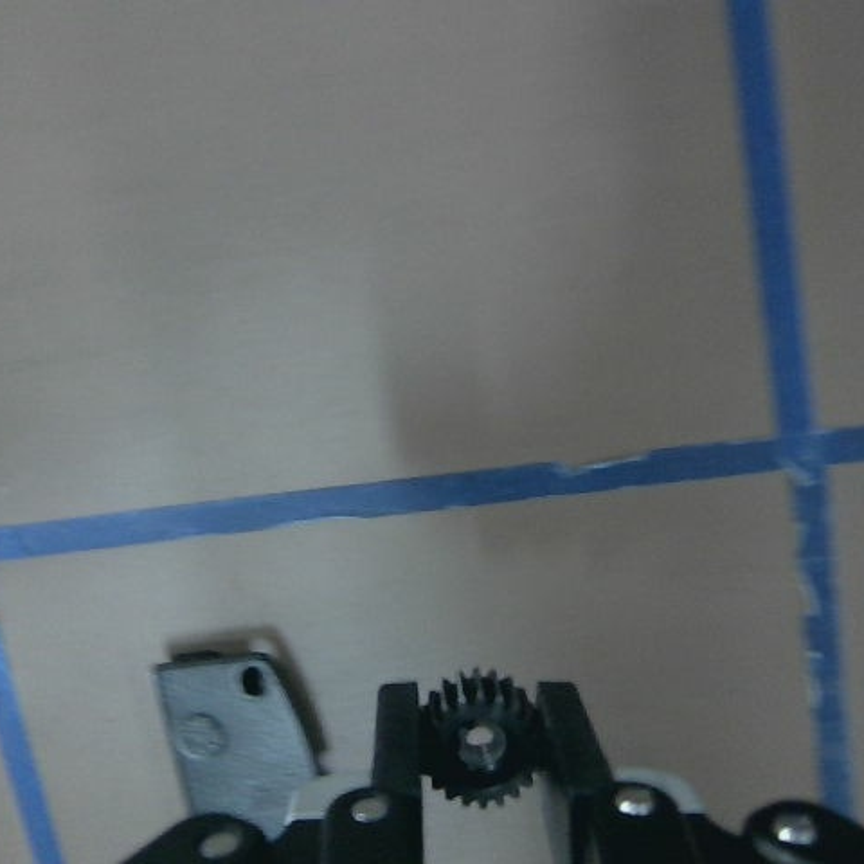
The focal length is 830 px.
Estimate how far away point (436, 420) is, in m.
0.222
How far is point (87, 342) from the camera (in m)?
0.223
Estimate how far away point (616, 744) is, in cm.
23.9
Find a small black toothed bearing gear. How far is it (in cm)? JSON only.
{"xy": [481, 720], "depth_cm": 14.5}
